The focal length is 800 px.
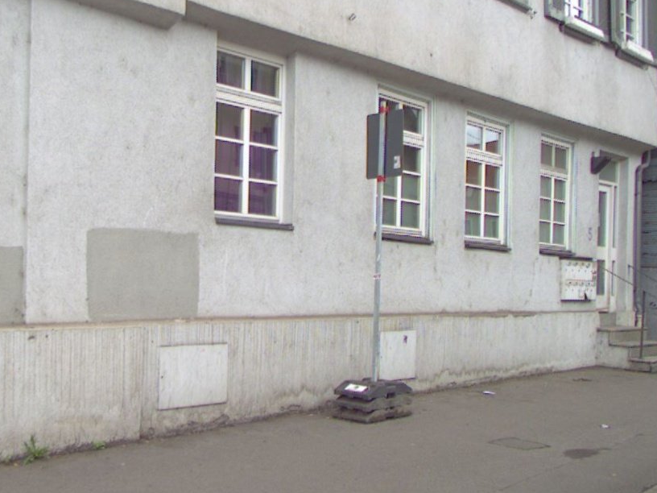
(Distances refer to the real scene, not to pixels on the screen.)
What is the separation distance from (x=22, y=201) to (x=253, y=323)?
2565 millimetres

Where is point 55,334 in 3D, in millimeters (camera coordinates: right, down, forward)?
(-2031, 632, 5730)

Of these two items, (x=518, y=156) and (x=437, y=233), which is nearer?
(x=437, y=233)

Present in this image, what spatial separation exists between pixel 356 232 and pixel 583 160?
591 centimetres

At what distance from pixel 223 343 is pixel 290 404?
1.13 meters

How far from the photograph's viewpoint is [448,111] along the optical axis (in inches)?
415

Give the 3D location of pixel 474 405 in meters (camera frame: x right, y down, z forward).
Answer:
(1.49, 1.63, 8.94)

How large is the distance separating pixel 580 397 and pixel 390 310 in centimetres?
243

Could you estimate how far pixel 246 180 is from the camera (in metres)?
7.80

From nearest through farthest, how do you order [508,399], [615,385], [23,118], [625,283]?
[23,118], [508,399], [615,385], [625,283]

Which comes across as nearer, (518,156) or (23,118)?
(23,118)

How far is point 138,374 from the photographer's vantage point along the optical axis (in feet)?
20.7

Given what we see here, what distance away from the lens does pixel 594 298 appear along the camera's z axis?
13.8m

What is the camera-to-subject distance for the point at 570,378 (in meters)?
11.6

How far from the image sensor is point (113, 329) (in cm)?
613

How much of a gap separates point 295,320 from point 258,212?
108 centimetres

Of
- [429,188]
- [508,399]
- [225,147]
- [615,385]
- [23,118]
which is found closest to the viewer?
[23,118]

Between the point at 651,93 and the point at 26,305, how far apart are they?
12.0m

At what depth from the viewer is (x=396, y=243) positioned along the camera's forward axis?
31.4 feet

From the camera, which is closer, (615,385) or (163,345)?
(163,345)

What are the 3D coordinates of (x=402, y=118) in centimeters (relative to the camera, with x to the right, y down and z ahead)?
(80, -144, 985)

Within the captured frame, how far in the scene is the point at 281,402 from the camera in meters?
7.76

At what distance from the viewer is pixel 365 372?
8799 mm
